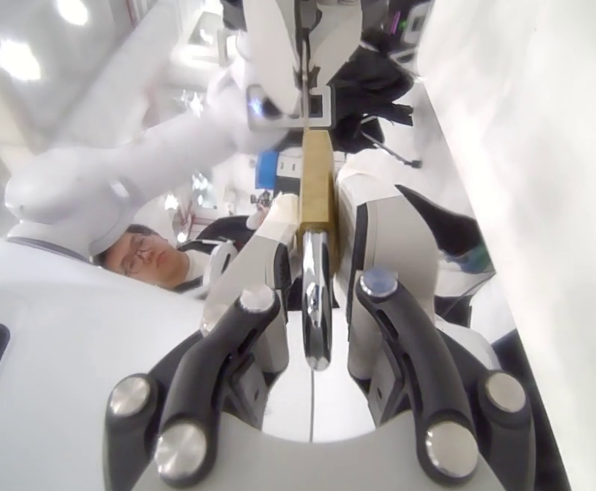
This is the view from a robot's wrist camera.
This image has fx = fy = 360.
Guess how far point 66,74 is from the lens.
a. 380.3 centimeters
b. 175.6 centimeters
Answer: a. 380.3 centimeters
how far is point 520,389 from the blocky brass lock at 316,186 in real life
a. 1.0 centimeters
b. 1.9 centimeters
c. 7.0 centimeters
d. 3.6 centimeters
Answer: c. 7.0 centimeters
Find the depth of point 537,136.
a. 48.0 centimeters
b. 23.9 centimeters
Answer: b. 23.9 centimeters
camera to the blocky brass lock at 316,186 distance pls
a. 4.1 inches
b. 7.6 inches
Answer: a. 4.1 inches
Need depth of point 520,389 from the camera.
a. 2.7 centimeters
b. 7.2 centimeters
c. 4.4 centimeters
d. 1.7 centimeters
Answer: b. 7.2 centimeters
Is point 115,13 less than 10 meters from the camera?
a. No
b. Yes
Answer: b. Yes
